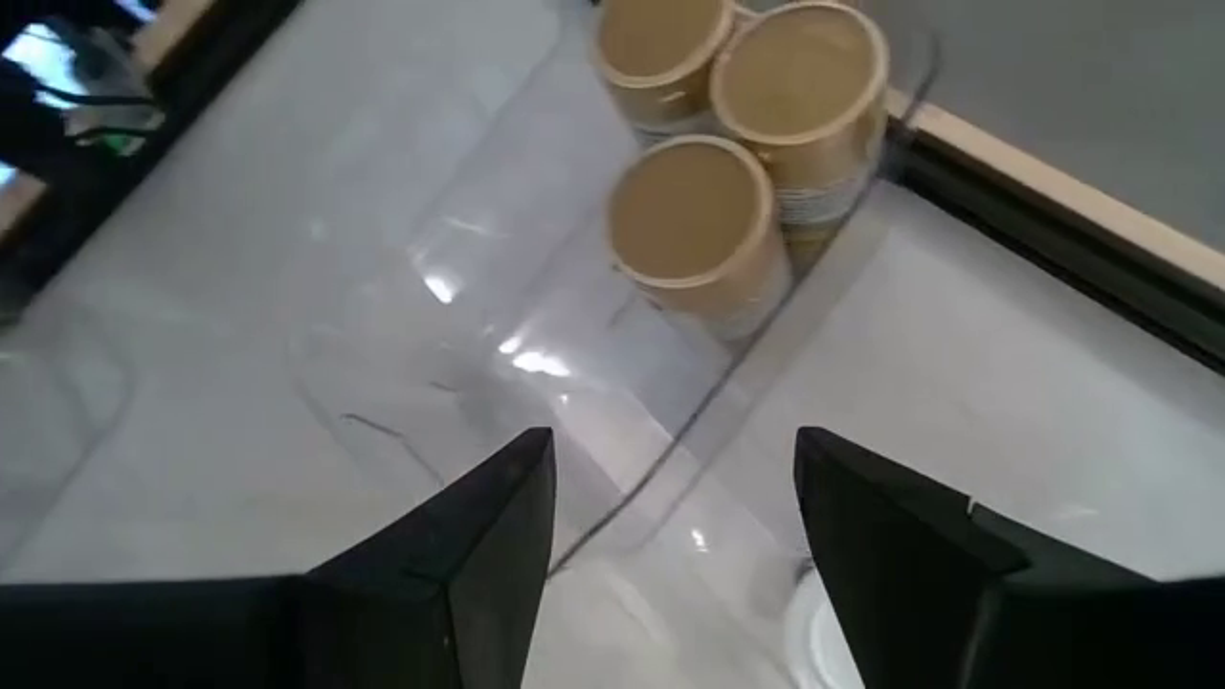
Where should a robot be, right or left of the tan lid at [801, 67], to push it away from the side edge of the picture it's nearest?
Right

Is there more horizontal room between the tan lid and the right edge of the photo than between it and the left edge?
No

